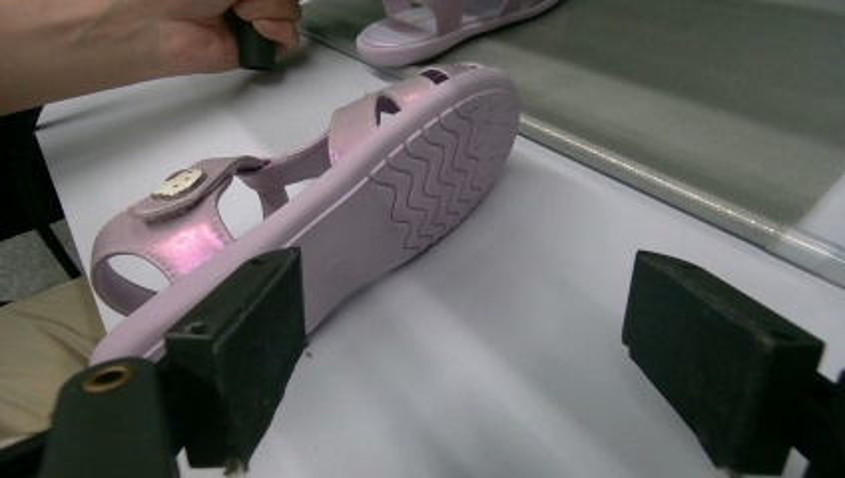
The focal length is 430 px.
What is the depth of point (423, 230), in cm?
17.1
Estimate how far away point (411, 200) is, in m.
0.153
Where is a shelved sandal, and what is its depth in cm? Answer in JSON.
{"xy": [405, 170], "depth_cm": 14.2}
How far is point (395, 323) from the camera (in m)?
0.169
